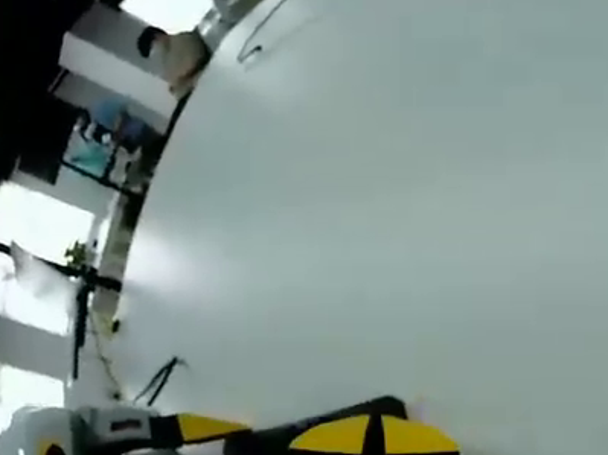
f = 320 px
Operator: Given 8.2 in, is point <544, 184> nearer the camera than that? (Y/N)
Robot: Y
Operator: How far off is point <268, 166> from whoever took this picture in inches? Tell me briefly.
Robot: Looks like 11.7 in.
Operator: Give the depth of point <579, 356> relative to the camera. (in inches) Tell me briefly.
Robot: About 3.0 in.
Operator: Tell which is farther away: point <587, 215> or point <415, 449>. Answer in a sentence.
Robot: I think point <587, 215>.
Operator: Give me the range from the camera to point <174, 15>. (in inches) Tell me briefly.
Robot: About 137.8 in from the camera.
Operator: Find the distance between point <328, 3> and point <415, 449>. (in inches) Tell me briefly.
Robot: Just about 20.7 in.
Operator: Give me the range from the camera to point <328, 3>. (in inches) Tell me briefly.
Robot: 16.0 in or so.
Operator: What's the 3D distance point <268, 166> to point <174, 15> in inches? Tell me briefly.
Robot: Just about 184.5 in.
